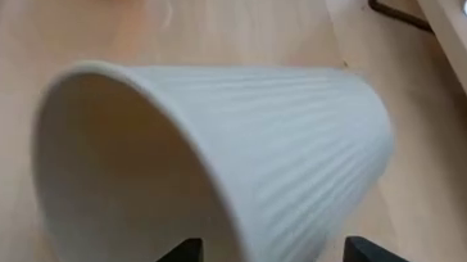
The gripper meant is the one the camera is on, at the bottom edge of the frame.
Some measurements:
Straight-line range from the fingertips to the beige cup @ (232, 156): 41 mm.
